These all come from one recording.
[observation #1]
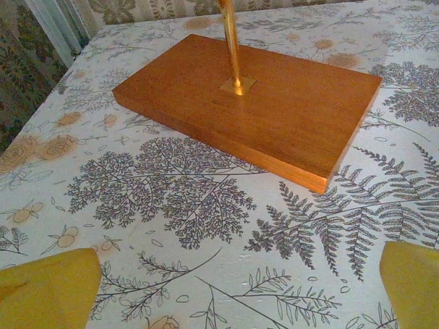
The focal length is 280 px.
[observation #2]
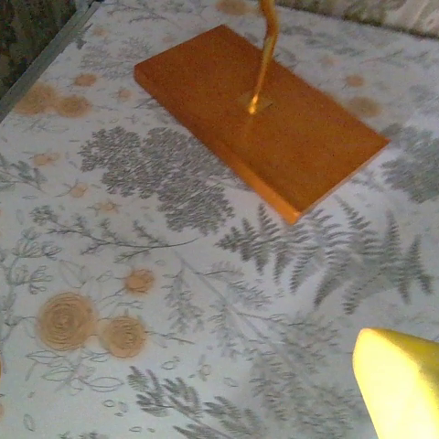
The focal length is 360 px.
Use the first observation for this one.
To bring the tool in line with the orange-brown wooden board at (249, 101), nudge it right.
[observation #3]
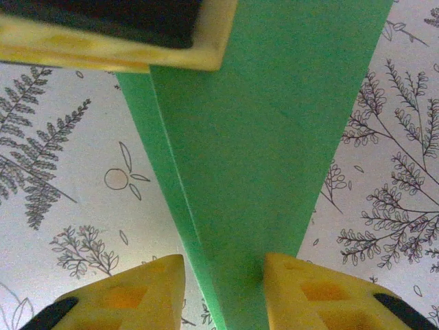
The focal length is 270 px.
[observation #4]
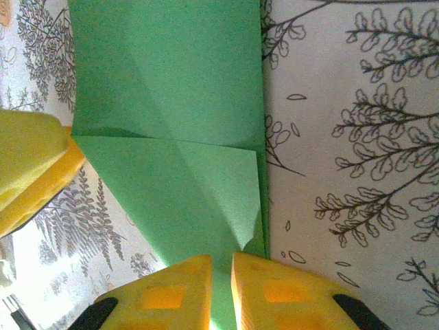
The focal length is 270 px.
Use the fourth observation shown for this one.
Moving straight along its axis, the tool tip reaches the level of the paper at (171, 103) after 2.2 centimetres.
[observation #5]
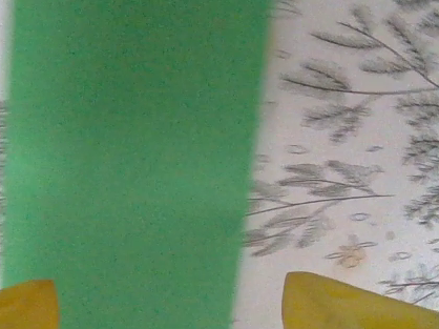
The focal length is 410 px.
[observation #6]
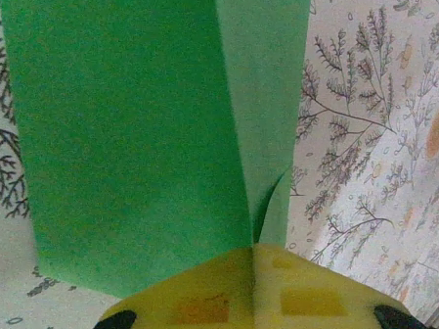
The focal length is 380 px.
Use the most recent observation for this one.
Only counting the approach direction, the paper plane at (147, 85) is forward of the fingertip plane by 1.8 centimetres.
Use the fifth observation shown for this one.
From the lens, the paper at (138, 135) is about 16.4 centimetres away.
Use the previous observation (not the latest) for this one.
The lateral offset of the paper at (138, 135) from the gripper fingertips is 1.2 centimetres left.
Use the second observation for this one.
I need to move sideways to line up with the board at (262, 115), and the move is 8.0 centimetres right.
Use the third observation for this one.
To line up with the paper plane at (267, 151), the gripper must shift right.
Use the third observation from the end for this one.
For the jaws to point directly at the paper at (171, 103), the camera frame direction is up.
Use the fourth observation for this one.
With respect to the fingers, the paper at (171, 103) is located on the left.
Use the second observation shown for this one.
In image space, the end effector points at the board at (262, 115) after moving up.
